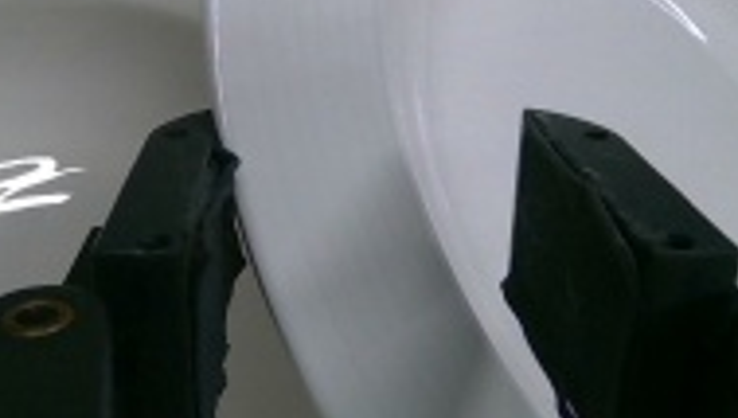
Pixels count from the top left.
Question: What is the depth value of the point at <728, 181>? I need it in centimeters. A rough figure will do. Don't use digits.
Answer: nineteen centimetres

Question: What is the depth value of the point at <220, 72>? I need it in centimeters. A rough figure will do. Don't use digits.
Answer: nine centimetres

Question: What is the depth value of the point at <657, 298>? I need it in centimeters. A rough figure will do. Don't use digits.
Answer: seven centimetres

